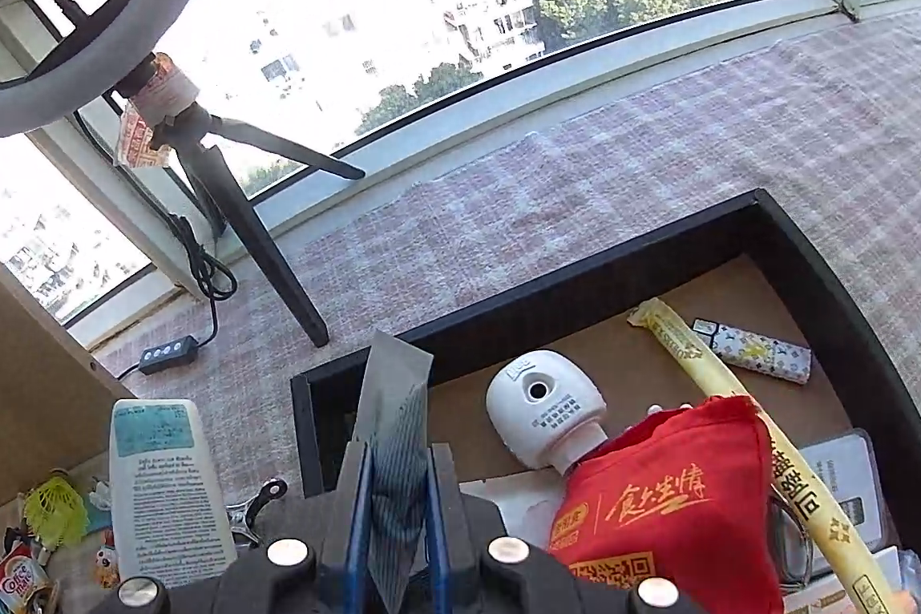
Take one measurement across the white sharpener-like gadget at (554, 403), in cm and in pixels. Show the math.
True span ~ 5.2 cm
Endpoints: (505, 445), (588, 376)
Apparent span = sqrt((588 - 505)**2 + (445 - 376)**2) = 108 px
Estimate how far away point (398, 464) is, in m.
0.113
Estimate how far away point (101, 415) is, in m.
0.359
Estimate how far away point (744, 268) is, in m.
0.264
